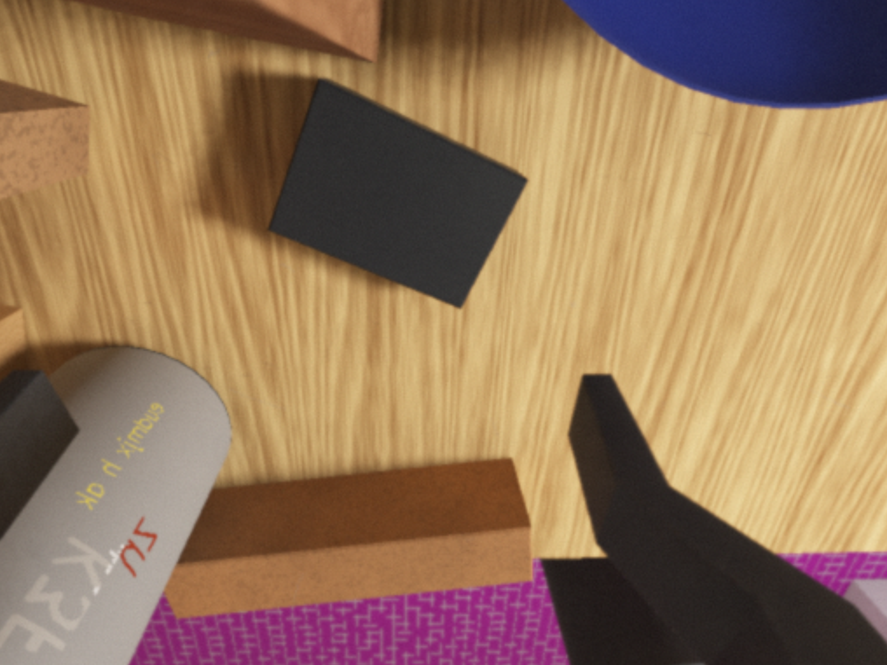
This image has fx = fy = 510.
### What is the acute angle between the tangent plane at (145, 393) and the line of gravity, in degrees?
0°

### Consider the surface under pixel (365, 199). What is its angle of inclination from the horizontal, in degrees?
0°

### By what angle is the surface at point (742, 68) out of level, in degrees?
51°

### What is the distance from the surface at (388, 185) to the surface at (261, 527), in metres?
0.133 m

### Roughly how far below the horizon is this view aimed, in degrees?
63°

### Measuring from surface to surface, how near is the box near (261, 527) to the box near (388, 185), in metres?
0.076 m

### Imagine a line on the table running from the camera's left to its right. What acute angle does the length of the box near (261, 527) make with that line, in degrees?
5°

